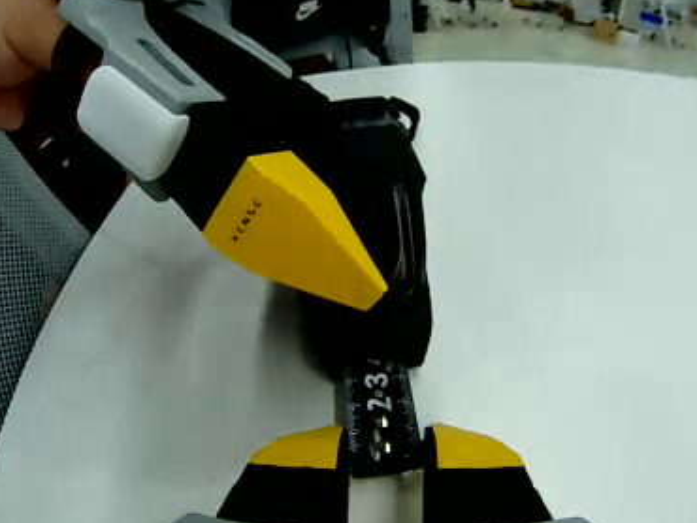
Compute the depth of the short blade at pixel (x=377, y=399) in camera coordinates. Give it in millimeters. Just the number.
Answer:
122
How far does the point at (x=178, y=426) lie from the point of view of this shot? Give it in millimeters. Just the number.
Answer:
142
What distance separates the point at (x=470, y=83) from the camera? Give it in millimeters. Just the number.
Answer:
357
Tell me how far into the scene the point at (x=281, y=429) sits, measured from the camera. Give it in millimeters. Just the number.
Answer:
139
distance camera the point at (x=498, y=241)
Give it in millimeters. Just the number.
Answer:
194
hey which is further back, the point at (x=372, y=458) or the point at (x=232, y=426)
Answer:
point at (x=232, y=426)
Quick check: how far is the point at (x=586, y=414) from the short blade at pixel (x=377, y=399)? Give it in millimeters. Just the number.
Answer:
81
